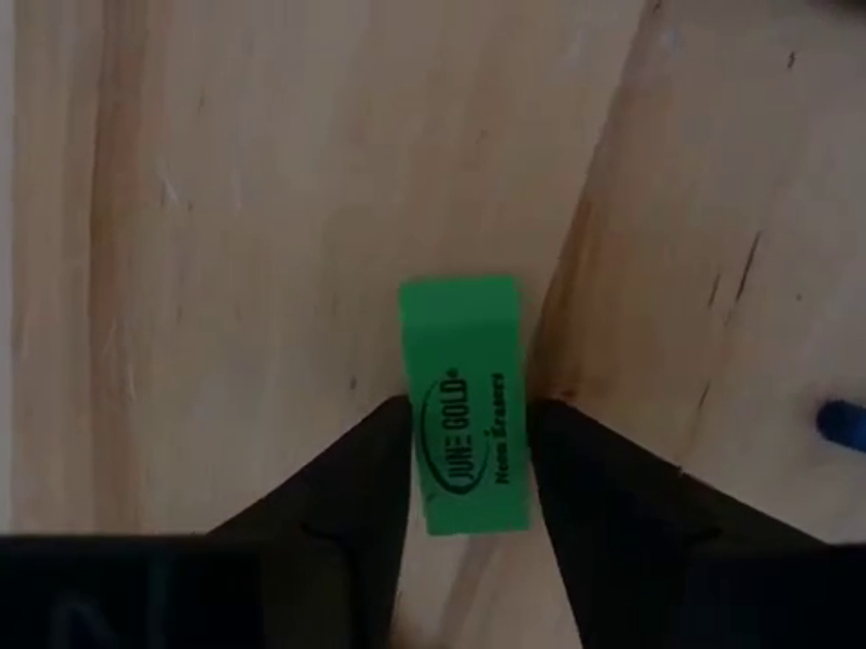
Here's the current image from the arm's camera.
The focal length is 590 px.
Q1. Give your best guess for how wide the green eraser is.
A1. 1.9 cm.

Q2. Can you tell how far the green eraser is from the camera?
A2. 9.6 cm.

